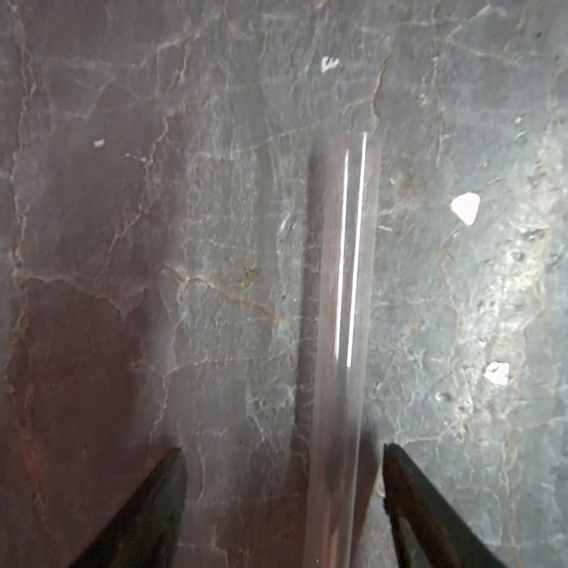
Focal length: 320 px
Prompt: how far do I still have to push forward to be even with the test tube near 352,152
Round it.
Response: About 2 in along the axis.

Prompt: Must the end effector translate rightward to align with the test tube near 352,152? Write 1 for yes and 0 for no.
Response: 1

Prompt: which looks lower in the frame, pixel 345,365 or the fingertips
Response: The fingertips are lower in the frame.

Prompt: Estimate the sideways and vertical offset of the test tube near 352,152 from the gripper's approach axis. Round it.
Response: Move 1 in right and 3 in up.

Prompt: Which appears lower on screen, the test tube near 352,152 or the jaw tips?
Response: The jaw tips are lower in the frame.

